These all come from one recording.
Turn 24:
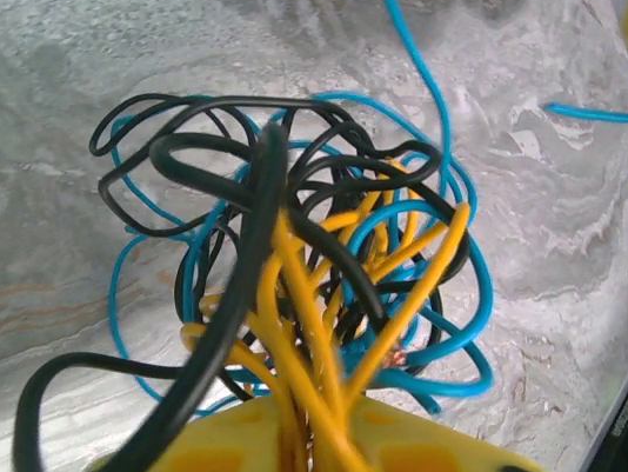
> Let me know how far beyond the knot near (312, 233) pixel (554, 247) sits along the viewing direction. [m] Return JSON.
{"value_m": 0.242}
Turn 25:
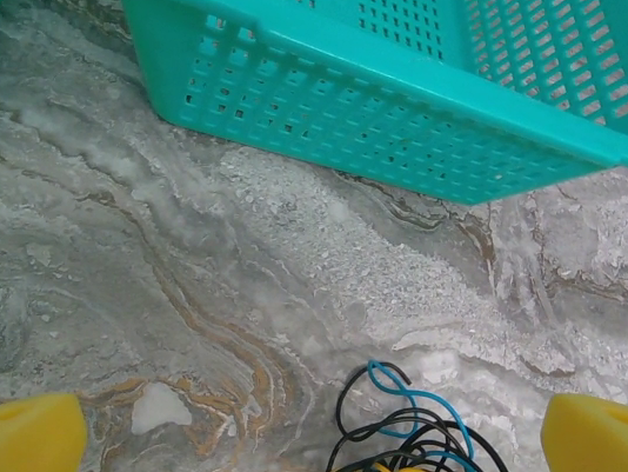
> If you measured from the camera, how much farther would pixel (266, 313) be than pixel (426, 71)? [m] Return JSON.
{"value_m": 0.059}
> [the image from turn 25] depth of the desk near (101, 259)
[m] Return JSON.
{"value_m": 0.184}
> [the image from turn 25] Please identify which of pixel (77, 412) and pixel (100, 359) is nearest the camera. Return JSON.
{"value": "pixel (77, 412)"}
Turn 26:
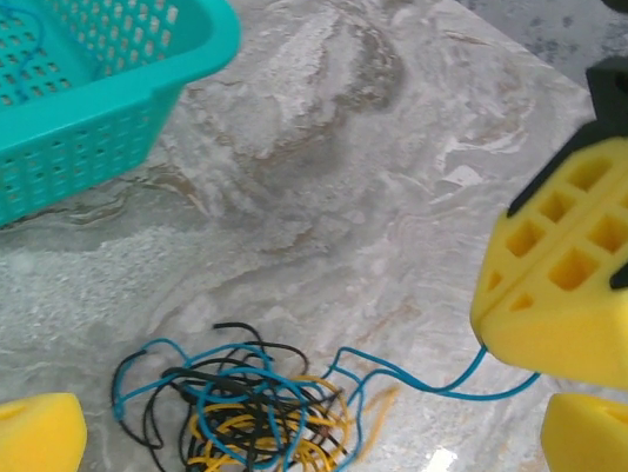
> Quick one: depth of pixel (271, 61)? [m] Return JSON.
{"value_m": 0.364}
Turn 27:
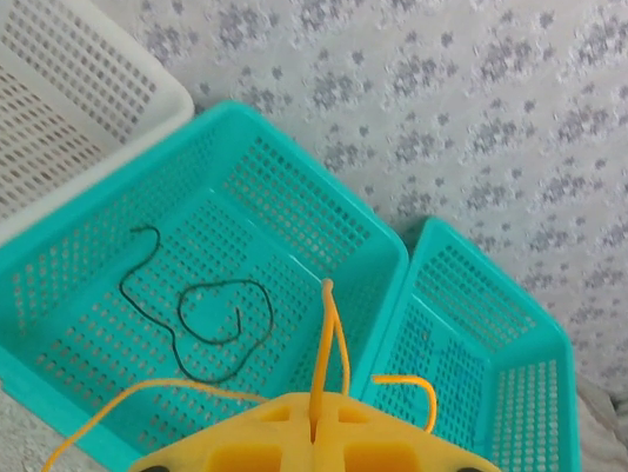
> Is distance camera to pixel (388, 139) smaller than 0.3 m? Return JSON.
{"value": false}
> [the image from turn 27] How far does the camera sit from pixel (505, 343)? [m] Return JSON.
{"value_m": 0.643}
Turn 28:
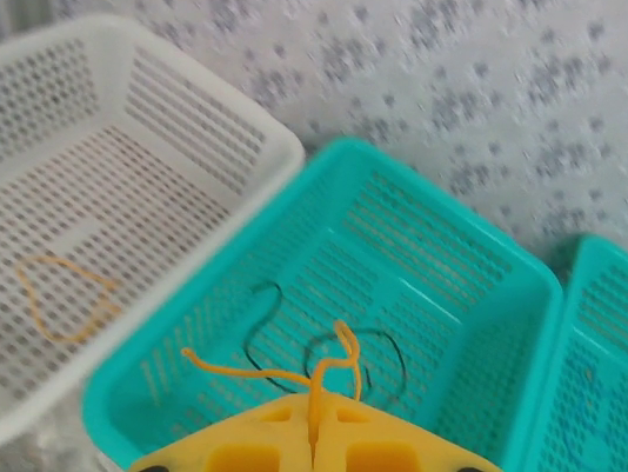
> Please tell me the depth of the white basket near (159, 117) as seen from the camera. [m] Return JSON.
{"value_m": 0.494}
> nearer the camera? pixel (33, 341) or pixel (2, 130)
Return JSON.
{"value": "pixel (33, 341)"}
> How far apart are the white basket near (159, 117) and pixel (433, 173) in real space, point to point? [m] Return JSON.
{"value_m": 0.302}
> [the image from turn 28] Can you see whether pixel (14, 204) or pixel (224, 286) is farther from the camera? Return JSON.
{"value": "pixel (14, 204)"}
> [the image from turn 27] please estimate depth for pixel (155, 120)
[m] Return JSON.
{"value_m": 0.464}
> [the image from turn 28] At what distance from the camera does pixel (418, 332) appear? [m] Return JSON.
{"value_m": 0.478}
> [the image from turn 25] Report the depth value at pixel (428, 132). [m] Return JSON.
{"value_m": 0.191}
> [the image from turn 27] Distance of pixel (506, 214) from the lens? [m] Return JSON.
{"value_m": 0.587}
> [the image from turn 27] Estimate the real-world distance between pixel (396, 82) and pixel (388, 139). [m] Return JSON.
{"value_m": 0.069}
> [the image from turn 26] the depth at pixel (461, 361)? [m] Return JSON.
{"value_m": 0.282}
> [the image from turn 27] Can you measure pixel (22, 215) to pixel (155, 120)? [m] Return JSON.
{"value_m": 0.199}
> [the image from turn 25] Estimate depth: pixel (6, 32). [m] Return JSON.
{"value_m": 0.209}
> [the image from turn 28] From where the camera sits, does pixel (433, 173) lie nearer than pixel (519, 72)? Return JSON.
{"value": false}
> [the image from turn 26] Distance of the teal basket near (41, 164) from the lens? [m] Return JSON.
{"value_m": 0.199}
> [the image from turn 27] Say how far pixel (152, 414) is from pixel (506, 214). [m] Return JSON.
{"value_m": 0.467}
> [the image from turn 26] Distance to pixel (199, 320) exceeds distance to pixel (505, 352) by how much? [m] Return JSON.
{"value_m": 0.122}
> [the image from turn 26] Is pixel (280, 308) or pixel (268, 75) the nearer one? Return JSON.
{"value": "pixel (280, 308)"}
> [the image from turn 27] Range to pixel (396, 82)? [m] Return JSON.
{"value_m": 0.485}
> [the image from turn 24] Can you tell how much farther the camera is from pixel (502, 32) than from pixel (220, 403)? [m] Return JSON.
{"value_m": 0.152}
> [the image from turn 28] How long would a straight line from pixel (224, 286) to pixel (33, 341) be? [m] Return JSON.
{"value_m": 0.162}
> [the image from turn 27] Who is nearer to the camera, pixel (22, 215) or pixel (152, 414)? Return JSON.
{"value": "pixel (22, 215)"}
